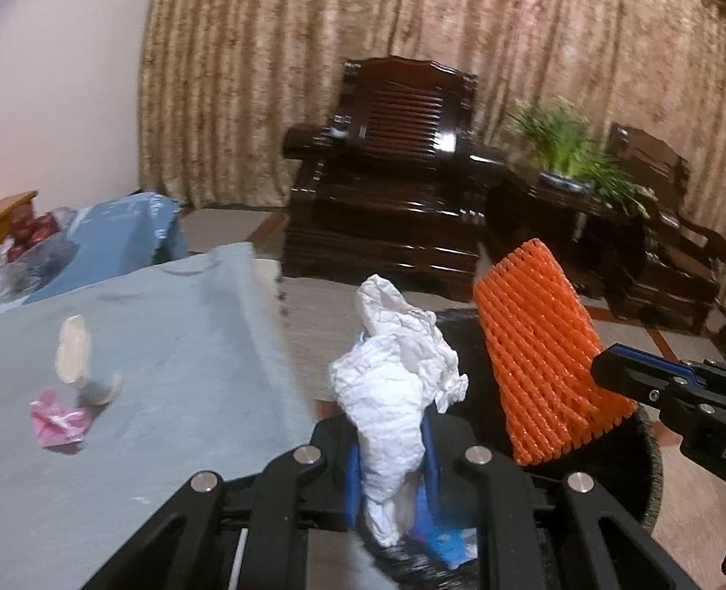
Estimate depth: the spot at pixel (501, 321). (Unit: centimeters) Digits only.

19.9

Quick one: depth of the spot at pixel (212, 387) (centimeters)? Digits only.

30.0

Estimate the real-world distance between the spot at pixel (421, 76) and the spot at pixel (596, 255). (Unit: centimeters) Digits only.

134.4

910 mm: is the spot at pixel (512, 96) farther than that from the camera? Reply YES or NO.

YES

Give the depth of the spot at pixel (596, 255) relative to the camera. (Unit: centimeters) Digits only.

150.5

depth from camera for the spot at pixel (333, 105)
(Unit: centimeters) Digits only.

172.9

